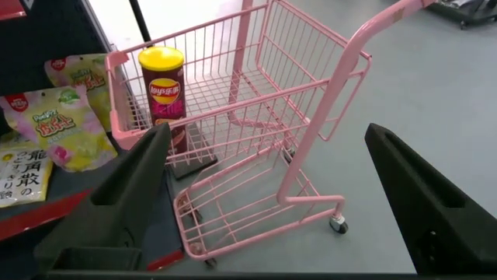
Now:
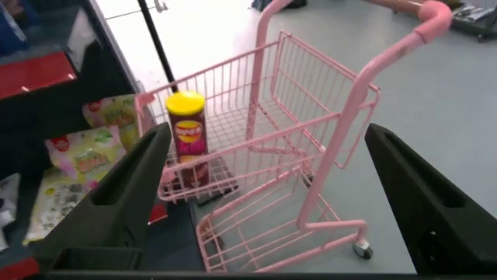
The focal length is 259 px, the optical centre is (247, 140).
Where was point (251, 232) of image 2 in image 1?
[230, 206]
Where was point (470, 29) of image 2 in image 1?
[453, 15]
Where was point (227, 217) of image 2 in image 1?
[205, 191]
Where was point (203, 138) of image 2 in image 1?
[181, 100]
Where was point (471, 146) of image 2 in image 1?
[445, 129]
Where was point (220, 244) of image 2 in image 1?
[197, 218]
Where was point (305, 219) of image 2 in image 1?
[285, 193]
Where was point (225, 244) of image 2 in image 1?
[203, 218]
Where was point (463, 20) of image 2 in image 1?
[448, 5]
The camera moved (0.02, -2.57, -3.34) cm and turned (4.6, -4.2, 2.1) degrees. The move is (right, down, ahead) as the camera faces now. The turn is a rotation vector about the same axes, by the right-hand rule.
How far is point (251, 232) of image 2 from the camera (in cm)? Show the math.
Match in image 1: (230, 206)
Lens distortion: small
Without the rotation = (230, 206) rotated by (-4.6, 4.2, -2.1) degrees = (252, 229)
Disparity in y = 229 − 232 = -3 px, too small to triangulate
Estimated depth ≈ 110.2 cm
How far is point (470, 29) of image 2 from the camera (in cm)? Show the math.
Match in image 1: (453, 15)
Lens distortion: small
Without the rotation = (453, 15) rotated by (-4.6, 4.2, -2.1) degrees = (473, 25)
Disparity in y = 25 − 29 = -4 px, too small to triangulate
Estimated depth ≈ 215.2 cm
